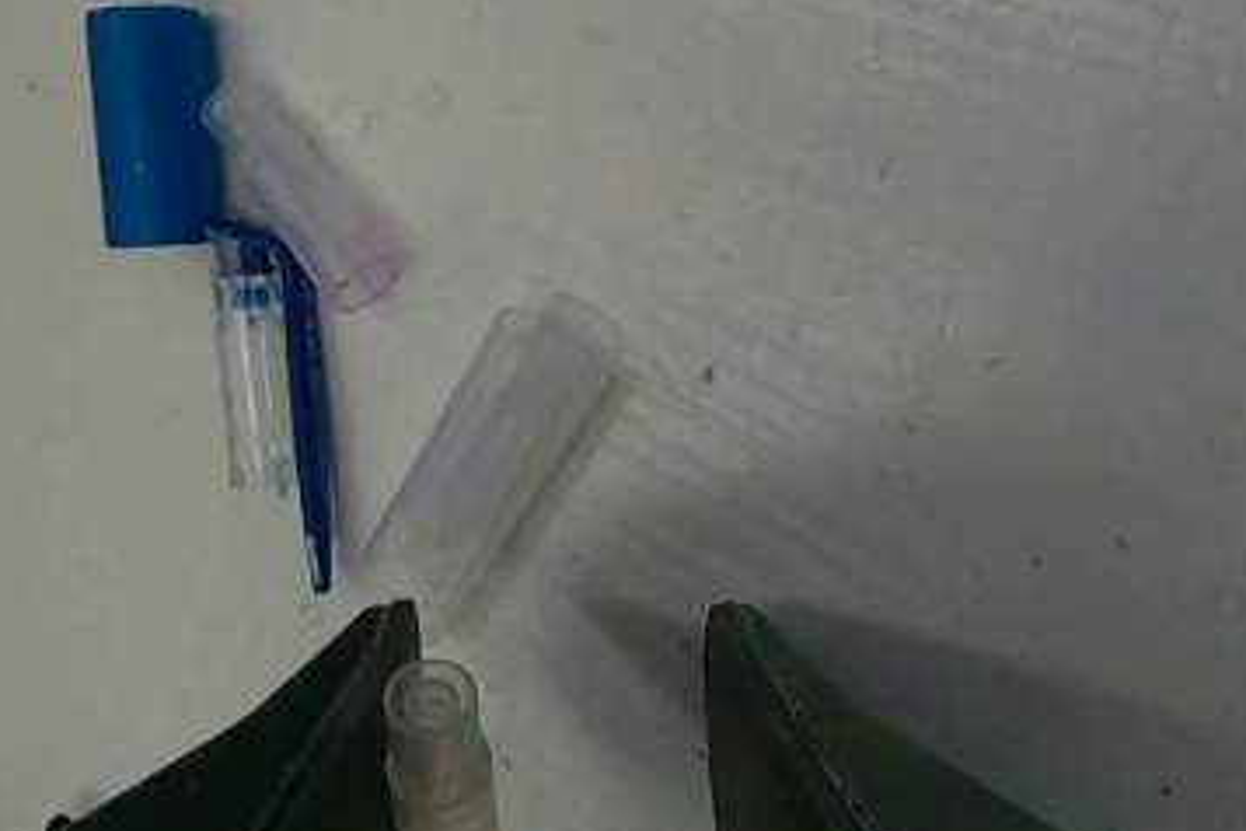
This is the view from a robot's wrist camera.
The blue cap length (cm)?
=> approximately 3.0 cm
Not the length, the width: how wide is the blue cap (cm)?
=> approximately 1.3 cm
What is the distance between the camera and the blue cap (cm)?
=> approximately 17.4 cm
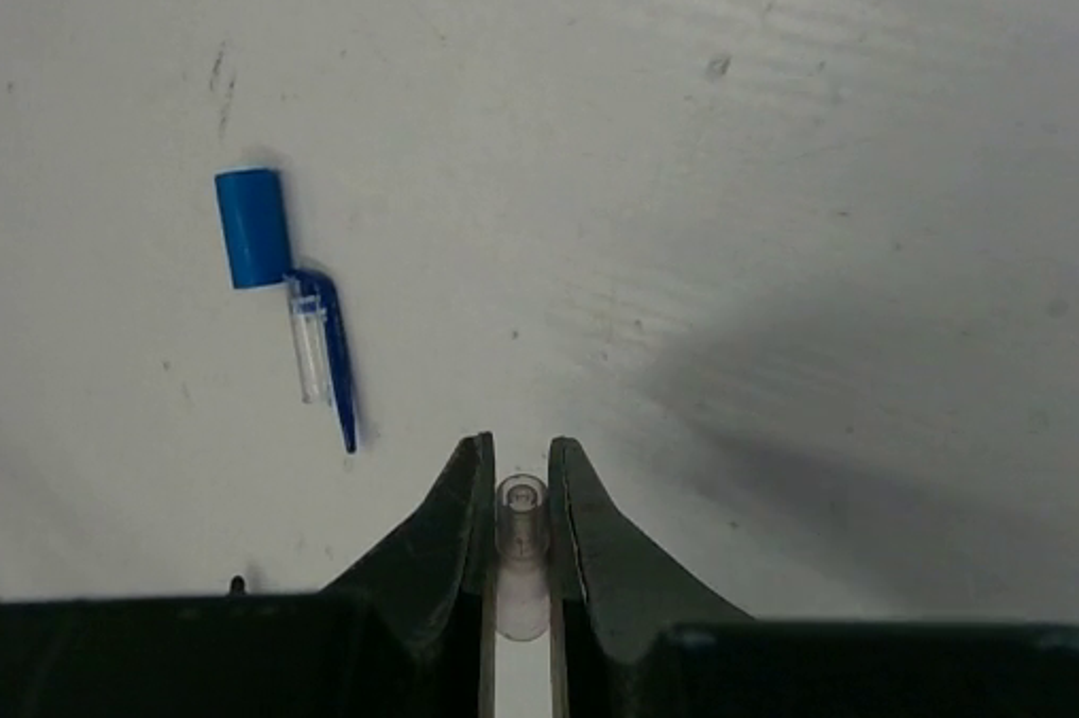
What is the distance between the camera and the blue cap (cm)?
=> approximately 21.5 cm
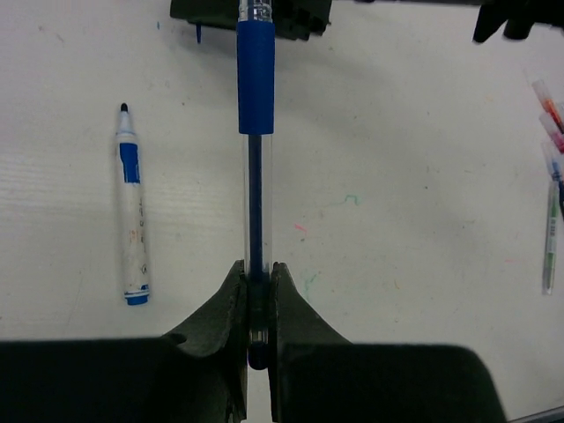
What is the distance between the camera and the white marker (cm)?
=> approximately 22.3 cm
